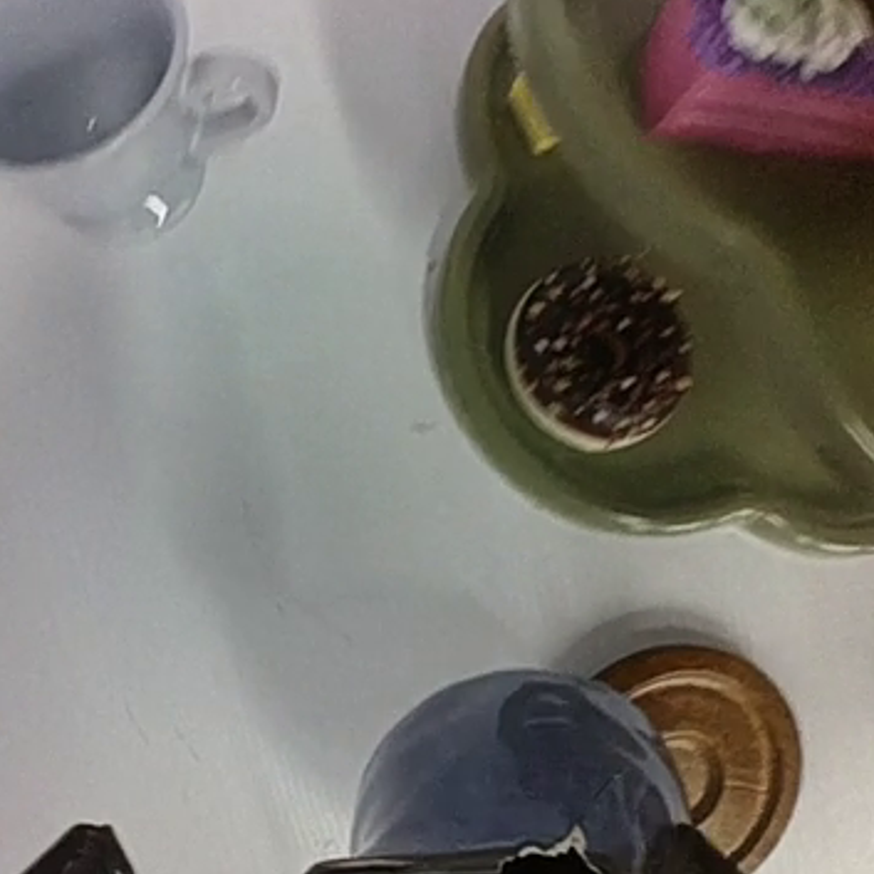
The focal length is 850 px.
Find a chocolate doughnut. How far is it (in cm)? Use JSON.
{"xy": [600, 347], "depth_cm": 29.0}
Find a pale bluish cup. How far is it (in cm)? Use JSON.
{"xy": [80, 82], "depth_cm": 28.4}
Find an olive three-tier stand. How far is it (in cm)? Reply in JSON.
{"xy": [612, 479], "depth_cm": 31.1}
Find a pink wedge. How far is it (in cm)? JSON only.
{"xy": [773, 70], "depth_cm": 16.0}
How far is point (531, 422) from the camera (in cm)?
30.8
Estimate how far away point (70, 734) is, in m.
0.301
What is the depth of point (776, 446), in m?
0.317
